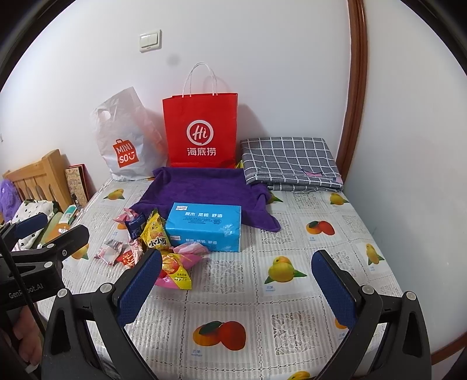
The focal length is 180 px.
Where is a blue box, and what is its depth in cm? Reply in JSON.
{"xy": [213, 226], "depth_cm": 34.5}
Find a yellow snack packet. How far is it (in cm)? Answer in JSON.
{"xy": [154, 236], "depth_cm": 30.8}
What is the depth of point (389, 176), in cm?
44.2
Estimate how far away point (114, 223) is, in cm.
40.7
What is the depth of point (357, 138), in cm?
59.7
